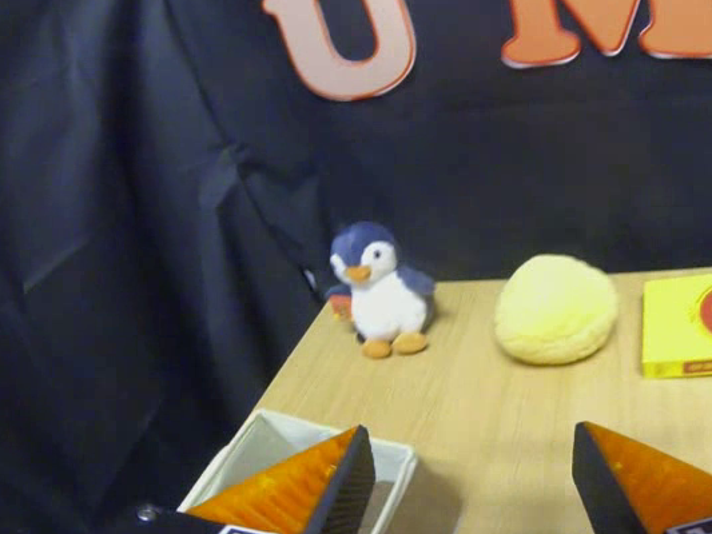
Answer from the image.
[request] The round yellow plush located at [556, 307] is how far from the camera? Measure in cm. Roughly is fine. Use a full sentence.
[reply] The depth of the round yellow plush located at [556, 307] is 49 centimetres.
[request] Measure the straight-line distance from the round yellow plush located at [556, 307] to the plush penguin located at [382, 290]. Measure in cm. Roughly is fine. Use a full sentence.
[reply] The direct distance between the round yellow plush located at [556, 307] and the plush penguin located at [382, 290] works out to 26 centimetres.
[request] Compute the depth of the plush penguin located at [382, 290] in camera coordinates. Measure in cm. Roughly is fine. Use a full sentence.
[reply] The plush penguin located at [382, 290] lies at roughly 66 centimetres from the camera.
